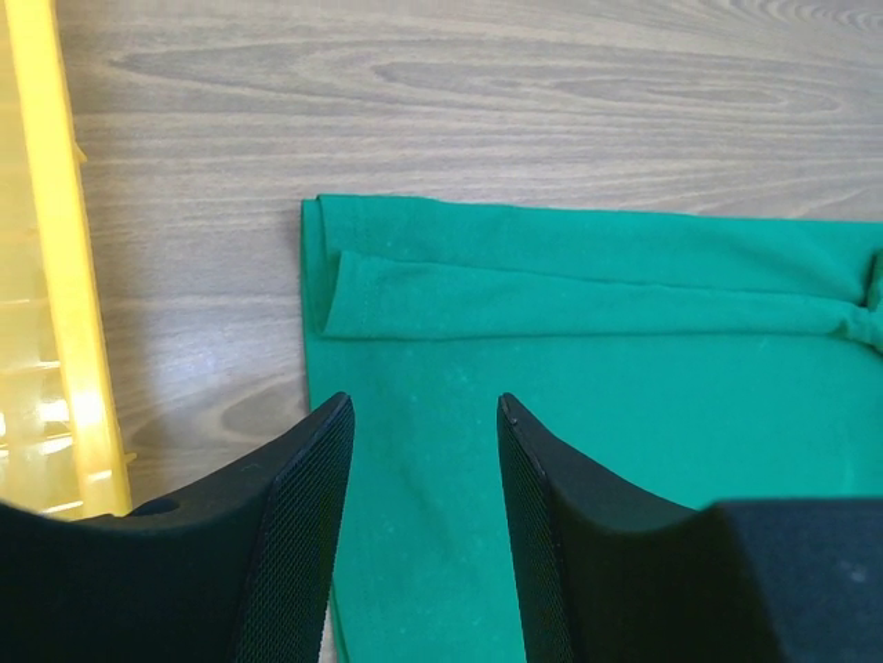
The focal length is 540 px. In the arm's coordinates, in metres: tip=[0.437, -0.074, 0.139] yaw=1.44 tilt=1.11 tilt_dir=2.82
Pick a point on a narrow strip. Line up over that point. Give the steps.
Narrow strip: pixel (580, 297)
Spot straight below the gripper: (343, 415)
Offset right in the image ≈ 0.134 m
Offset up in the image ≈ 0.069 m
Image right, in the arm's axes = (cos(yaw), sin(yaw)) = (cos(1.44), sin(1.44)) = (0.130, 0.991)
Image up, in the arm's axes = (-sin(yaw), cos(yaw)) = (-0.991, 0.130)
Move = offset right × image right + offset up × image up = 0.134 × (0.130, 0.991) + 0.069 × (-0.991, 0.130) = (-0.051, 0.142) m
New position = tip + move = (0.437, -0.074) + (-0.051, 0.142) = (0.386, 0.068) m
Length of the move = √((-0.051)² + 0.142²) = 0.151 m
Already lined up (within 0.02 m)? 0.151 ≥ 0.02, so no
